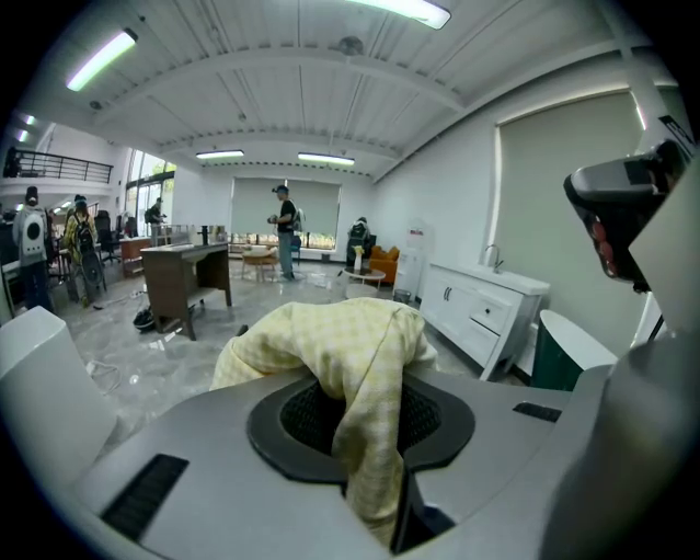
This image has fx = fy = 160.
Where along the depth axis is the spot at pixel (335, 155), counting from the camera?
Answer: Maybe 3.39 m.
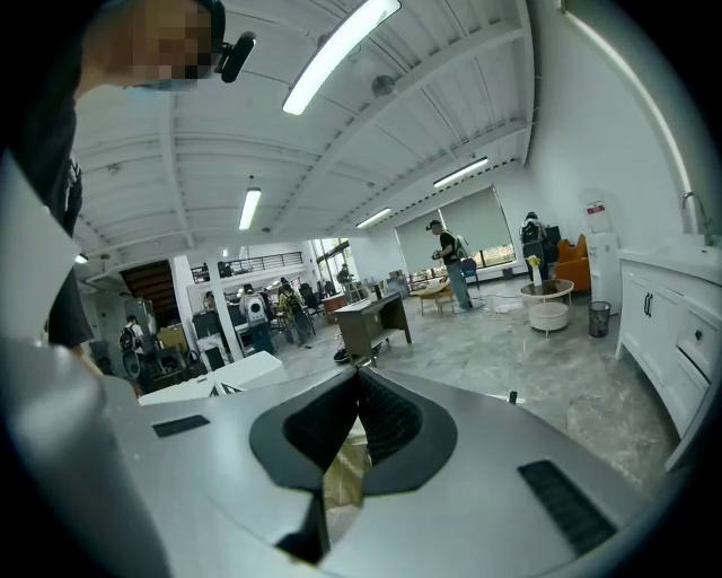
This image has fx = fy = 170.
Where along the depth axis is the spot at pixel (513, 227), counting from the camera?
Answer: Maybe 3.30 m.
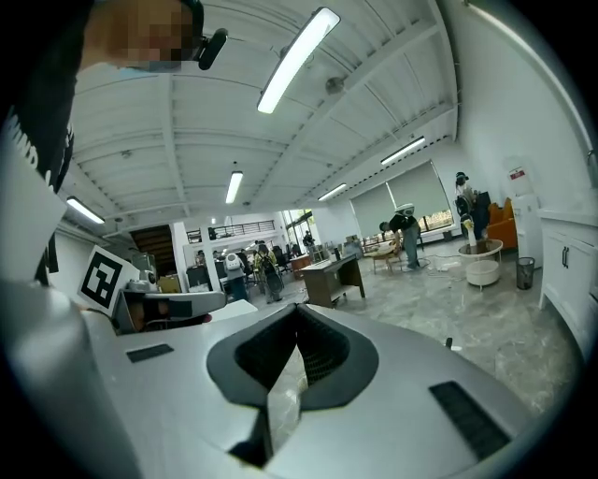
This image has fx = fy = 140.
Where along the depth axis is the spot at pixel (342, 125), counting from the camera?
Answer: Maybe 2.06 m.
